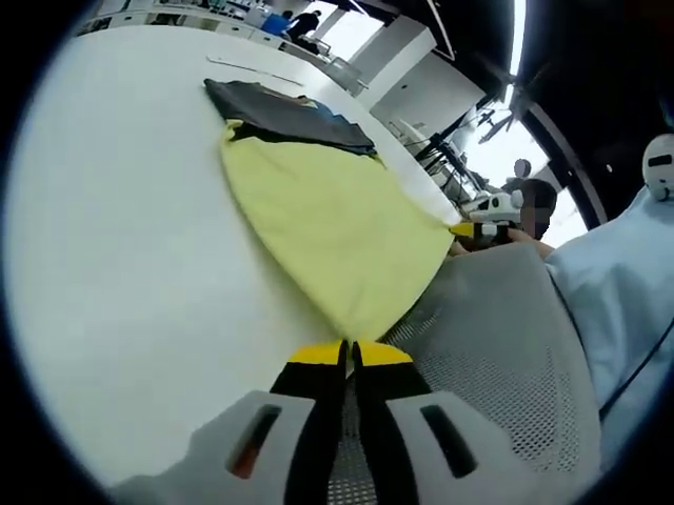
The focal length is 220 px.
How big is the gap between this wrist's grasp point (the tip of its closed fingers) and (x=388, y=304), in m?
0.071

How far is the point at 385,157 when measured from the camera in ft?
1.675

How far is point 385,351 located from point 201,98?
1.124 feet

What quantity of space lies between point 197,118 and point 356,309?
0.260 meters

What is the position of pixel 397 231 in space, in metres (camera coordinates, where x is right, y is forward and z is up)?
(0.065, 0.282, 0.021)

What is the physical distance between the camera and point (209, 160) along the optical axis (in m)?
0.160

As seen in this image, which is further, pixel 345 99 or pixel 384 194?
pixel 345 99

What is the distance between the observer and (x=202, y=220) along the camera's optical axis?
0.130m

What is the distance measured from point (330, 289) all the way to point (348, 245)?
55 millimetres

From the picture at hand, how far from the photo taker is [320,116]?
37.1cm

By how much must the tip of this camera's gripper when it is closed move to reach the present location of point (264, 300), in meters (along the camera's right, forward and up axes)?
(-0.050, 0.008, 0.017)

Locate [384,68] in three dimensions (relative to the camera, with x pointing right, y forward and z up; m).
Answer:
(0.667, 2.950, 3.173)

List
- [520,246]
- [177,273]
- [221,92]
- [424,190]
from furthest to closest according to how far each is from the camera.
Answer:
[424,190] → [520,246] → [221,92] → [177,273]

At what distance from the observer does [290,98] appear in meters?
0.335

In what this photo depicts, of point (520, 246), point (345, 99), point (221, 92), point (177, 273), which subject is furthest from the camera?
point (345, 99)

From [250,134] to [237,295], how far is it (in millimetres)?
188

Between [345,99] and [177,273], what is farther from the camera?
[345,99]

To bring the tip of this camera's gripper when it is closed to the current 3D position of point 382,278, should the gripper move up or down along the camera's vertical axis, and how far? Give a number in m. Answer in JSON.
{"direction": "up", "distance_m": 0.022}

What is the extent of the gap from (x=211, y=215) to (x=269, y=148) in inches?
4.63

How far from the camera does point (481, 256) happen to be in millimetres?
320

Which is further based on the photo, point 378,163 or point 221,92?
point 378,163

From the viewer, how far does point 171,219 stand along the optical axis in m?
0.113

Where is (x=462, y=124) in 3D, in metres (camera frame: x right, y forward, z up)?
(0.501, 0.761, 0.535)

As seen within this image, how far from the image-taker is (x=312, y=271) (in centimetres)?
16.4

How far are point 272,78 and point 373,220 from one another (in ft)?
1.453

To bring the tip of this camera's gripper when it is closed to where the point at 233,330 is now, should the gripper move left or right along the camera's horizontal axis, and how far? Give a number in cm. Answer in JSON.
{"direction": "left", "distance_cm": 6.2}

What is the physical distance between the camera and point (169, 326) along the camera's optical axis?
0.083 meters
